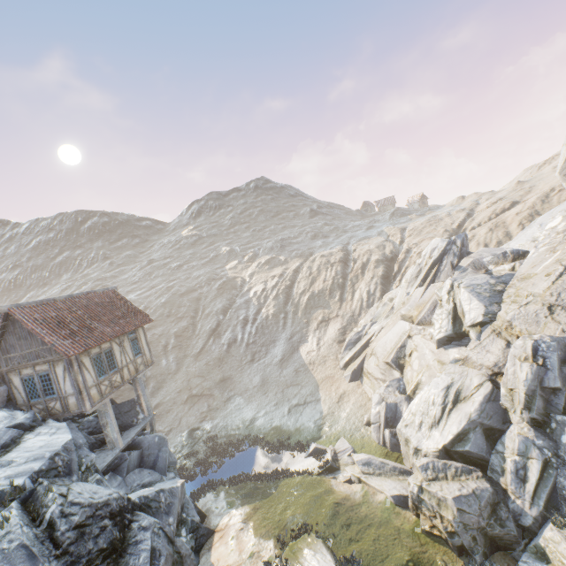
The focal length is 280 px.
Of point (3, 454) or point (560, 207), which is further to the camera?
point (560, 207)

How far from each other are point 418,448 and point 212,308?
3965 cm

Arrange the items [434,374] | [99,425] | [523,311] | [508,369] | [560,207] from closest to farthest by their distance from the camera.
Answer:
[508,369], [523,311], [99,425], [434,374], [560,207]

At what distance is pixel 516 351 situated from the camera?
1398 centimetres

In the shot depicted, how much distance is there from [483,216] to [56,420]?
167 ft

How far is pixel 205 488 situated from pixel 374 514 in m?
12.1

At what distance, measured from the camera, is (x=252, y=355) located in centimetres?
3731

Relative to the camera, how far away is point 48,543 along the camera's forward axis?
7574 millimetres

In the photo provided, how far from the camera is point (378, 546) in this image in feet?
41.0

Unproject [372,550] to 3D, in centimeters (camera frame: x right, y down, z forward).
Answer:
(391, 1164, 1231)

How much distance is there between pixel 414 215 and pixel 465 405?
186ft

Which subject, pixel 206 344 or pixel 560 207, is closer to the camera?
pixel 560 207

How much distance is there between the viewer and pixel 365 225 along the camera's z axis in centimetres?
7669

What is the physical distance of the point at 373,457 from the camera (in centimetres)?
1795

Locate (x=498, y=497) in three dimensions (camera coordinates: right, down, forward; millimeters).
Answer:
(9125, 9088, 11992)

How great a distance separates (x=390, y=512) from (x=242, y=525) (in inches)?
307

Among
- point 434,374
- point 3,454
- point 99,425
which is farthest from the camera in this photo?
point 434,374

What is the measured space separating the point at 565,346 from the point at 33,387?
25871 mm

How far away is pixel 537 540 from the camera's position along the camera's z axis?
10555 mm

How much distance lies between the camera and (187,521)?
14766 millimetres

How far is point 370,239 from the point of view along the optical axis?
55.7m

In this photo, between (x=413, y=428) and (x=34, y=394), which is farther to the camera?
(x=413, y=428)

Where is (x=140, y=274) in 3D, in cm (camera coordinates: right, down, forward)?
(-3760, -221, 7450)
